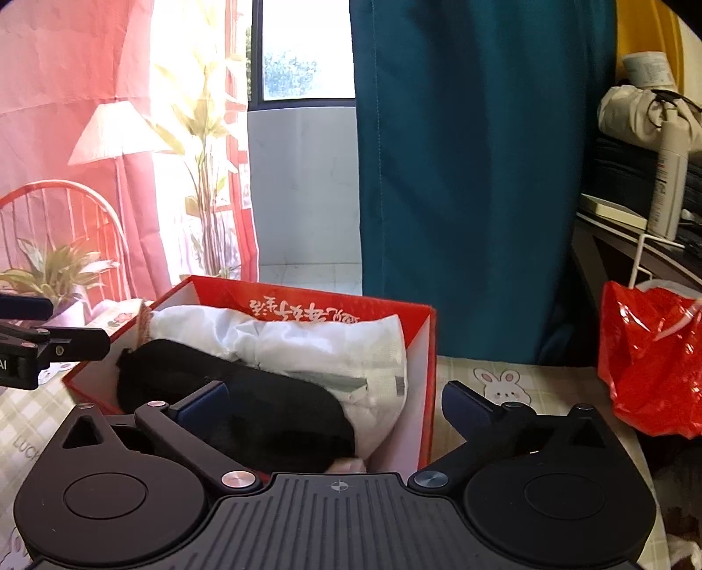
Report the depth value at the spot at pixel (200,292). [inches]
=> 15.7 inches
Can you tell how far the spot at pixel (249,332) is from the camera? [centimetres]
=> 31.9 centimetres
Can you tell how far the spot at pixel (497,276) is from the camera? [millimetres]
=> 379 millimetres
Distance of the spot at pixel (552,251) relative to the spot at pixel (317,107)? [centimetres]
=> 173.7 centimetres
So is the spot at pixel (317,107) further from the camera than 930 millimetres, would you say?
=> Yep
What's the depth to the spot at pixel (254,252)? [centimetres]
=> 106.8 centimetres
